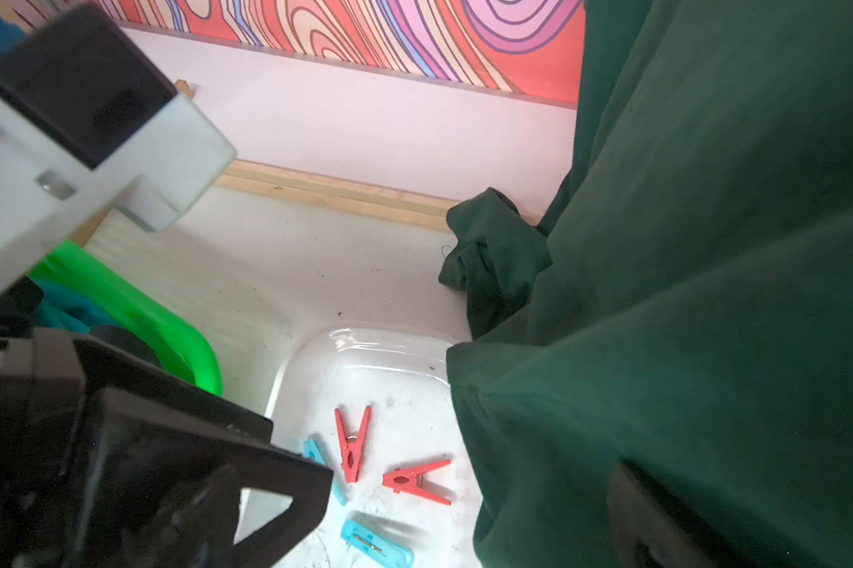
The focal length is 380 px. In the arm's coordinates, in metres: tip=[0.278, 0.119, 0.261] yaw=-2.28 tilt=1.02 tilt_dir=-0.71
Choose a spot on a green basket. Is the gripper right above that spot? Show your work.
Green basket: pixel (69, 268)
Going straight down, the gripper lands at: (428, 513)
Gap right in the picture ~ -0.293 m
Gap up in the picture ~ 0.153 m
Picture right, in the arm's axes = (cos(yaw), sin(yaw)) = (cos(-2.28), sin(-2.28)) = (-0.651, -0.759)
Picture up, in the arm's axes = (-sin(yaw), cos(yaw)) = (0.759, -0.651)
Move = gap right * picture right + gap up * picture up = -0.293 * (-0.651, -0.759) + 0.153 * (0.759, -0.651) = (0.307, 0.123) m
New position = tip + move = (0.278, 0.119) + (0.307, 0.123) = (0.585, 0.242) m
Length of the move = sqrt(0.307**2 + 0.123**2) = 0.331 m
Lined up (within 0.02 m)? 0.331 >= 0.02, so no
